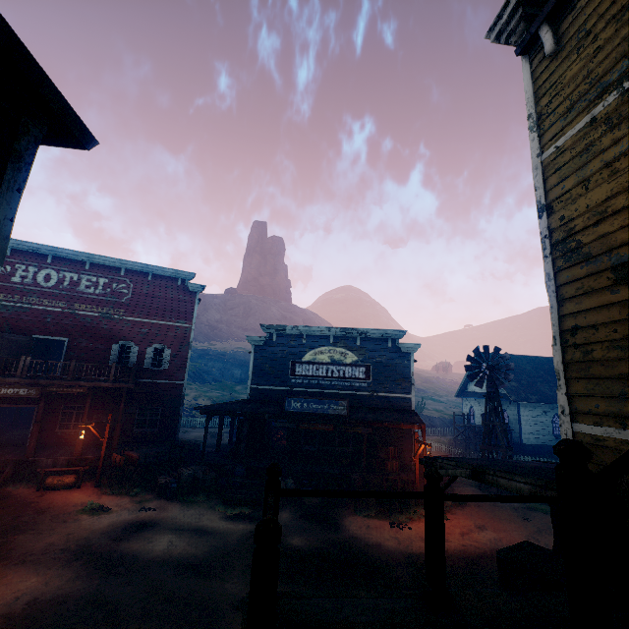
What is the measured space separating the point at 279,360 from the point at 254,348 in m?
1.82

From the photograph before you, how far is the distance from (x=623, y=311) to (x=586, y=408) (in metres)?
1.26

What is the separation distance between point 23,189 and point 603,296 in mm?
5779

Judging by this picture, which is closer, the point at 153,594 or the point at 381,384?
the point at 153,594

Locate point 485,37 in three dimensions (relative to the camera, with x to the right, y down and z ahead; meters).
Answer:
(3.29, -5.34, 6.07)

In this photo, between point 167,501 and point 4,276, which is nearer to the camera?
point 167,501

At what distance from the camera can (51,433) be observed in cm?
1842

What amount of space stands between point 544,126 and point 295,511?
14993mm

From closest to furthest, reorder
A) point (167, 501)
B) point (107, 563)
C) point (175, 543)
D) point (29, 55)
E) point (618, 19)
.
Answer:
1. point (29, 55)
2. point (618, 19)
3. point (107, 563)
4. point (175, 543)
5. point (167, 501)

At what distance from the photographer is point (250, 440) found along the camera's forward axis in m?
18.3

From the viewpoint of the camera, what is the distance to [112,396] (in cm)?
2000

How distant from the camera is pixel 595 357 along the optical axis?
385 centimetres

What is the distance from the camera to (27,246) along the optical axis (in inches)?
760

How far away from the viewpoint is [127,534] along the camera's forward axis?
1079 centimetres

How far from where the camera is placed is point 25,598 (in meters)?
7.52

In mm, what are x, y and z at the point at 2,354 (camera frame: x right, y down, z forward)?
(-17286, 2205, 17422)

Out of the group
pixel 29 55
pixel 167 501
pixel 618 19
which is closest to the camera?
pixel 29 55

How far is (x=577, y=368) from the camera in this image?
407 cm

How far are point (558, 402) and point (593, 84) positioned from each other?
426 centimetres

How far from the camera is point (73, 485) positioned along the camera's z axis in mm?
14688

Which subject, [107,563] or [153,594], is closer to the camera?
[153,594]

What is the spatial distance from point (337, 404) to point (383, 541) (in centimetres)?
664

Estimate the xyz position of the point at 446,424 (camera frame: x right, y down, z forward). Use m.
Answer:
(18.84, 15.61, 44.81)
